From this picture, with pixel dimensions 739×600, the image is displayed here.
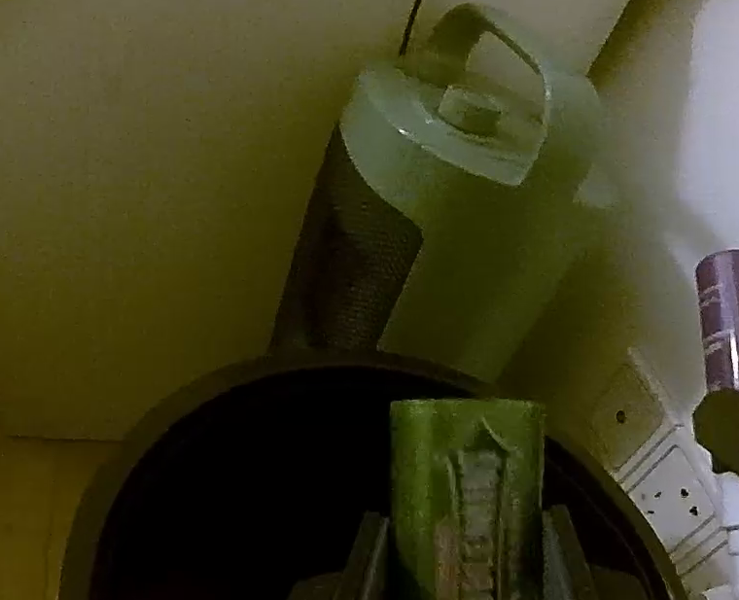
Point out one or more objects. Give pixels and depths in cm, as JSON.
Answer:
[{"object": "handle", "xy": [550, 73], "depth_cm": 31.8}, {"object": "green gum package", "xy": [469, 568], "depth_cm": 9.6}, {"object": "power strip", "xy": [655, 481], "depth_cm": 41.7}, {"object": "round black trash bin", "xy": [110, 511], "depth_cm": 18.9}, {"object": "white cabinet", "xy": [168, 121], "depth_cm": 47.4}]

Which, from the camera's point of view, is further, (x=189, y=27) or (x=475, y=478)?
(x=189, y=27)

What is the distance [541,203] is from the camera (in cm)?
33.9

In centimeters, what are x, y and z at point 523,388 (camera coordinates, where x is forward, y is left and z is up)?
(60.7, -16.1, -9.2)

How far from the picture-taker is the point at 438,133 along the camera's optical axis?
0.35 metres

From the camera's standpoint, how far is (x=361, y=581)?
90 millimetres

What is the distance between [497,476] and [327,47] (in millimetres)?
430

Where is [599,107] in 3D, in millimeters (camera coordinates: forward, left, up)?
(325, -131, 118)

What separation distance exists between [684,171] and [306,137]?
0.32 m

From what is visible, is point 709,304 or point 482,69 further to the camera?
point 482,69

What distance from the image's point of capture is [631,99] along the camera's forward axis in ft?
1.67

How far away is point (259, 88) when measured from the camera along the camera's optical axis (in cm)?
47.0

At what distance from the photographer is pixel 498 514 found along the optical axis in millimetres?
100

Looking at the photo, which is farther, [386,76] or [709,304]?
[386,76]

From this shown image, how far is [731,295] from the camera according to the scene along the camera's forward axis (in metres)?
0.16

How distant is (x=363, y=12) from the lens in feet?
1.44

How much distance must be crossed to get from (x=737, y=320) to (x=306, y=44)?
400 millimetres

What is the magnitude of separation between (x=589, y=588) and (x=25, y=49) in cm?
51.9
